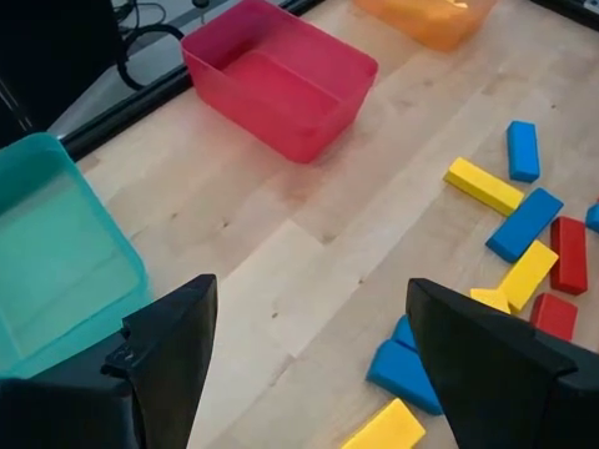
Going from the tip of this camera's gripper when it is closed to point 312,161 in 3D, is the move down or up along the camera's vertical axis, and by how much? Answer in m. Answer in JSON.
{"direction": "up", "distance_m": 0.088}

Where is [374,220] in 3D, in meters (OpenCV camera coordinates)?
(0.074, -0.004, 0.407)

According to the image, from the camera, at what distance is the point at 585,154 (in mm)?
479

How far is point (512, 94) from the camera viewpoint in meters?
0.521

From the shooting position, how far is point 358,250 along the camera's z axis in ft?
1.274

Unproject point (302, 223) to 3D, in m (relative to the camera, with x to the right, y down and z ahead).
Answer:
(0.002, -0.001, 0.397)

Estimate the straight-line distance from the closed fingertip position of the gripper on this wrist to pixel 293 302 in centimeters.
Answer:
25.1

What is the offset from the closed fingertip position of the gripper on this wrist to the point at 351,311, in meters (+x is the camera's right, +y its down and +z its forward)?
(0.042, 0.056, 0.247)

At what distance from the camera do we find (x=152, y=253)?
365 mm

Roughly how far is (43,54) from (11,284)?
1285 mm

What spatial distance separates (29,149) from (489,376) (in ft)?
1.294

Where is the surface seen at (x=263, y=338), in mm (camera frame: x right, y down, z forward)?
(-30, 96, 337)

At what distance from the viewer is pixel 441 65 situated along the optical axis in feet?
1.763

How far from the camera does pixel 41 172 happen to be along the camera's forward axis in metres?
0.370

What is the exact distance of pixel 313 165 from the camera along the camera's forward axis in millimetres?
434

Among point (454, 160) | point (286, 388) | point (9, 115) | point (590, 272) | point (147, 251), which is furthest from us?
point (9, 115)

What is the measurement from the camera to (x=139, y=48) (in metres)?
1.621

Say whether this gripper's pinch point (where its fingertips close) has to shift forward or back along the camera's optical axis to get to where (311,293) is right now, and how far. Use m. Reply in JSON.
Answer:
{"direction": "forward", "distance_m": 0.252}

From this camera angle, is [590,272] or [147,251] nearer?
[147,251]

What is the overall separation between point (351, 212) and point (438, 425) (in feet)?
0.653

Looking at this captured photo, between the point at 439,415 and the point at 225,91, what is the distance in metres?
0.353

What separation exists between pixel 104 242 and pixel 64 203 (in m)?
0.062

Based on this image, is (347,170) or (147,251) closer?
(147,251)

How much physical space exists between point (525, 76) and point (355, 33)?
228 millimetres

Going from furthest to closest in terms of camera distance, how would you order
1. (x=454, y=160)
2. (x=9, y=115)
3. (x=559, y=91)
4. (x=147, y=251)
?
(x=9, y=115) > (x=559, y=91) > (x=454, y=160) > (x=147, y=251)

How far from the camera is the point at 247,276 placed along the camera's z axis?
36.4 cm
